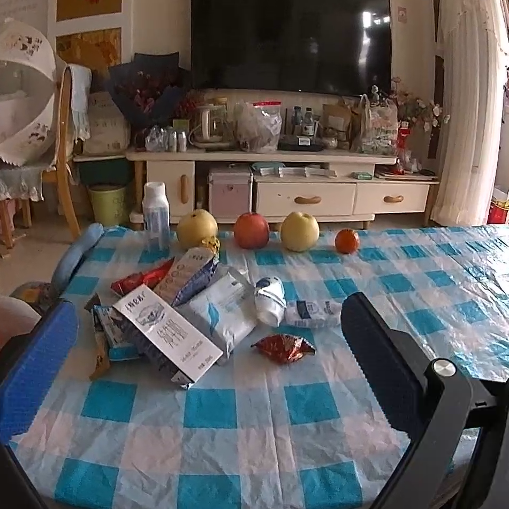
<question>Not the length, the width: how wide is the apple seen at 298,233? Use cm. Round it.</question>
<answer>8 cm.</answer>
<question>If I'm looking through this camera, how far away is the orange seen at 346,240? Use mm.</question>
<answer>623 mm.</answer>
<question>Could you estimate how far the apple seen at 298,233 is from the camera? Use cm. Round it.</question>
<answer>62 cm.</answer>
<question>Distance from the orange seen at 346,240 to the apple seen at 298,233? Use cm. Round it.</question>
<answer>10 cm.</answer>
